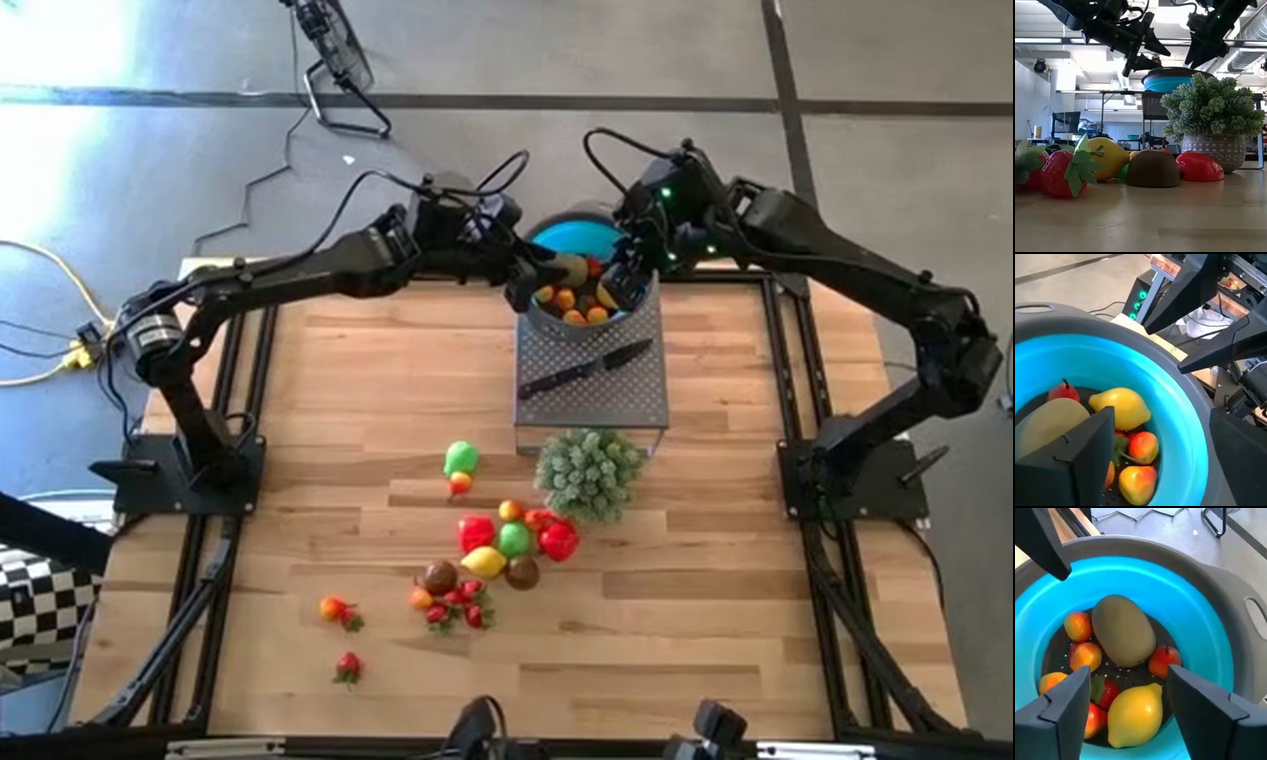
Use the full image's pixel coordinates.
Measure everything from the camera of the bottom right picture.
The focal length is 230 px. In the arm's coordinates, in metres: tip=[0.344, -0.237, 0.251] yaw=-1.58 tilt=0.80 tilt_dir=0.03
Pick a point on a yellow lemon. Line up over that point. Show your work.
Yellow lemon: at (1135, 711)
Going straight down, the gripper lands at: (1128, 700)
Error right in the picture ≈ 0.006 m
Error up in the picture ≈ -0.009 m
Picture right, in the arm's axes = (cos(yaw), sin(yaw)) = (cos(-1.58), sin(-1.58)) = (-0.009, -1.000)
Picture up, in the arm's axes = (-sin(yaw), cos(yaw)) = (1.000, -0.009)
Move = error right * picture right + error up * picture up = 0.006 * (-0.009, -1.000) + (-0.009) * (1.000, -0.009) = (-0.009, -0.006) m
Target = tip + move = (0.344, -0.237) + (-0.009, -0.006) = (0.335, -0.243) m
Length of the move = sqrt((-0.009)^2 + (-0.006)^2) = 0.011 m
Lined up already (within 0.02 m)? 0.011 < 0.02, so yes
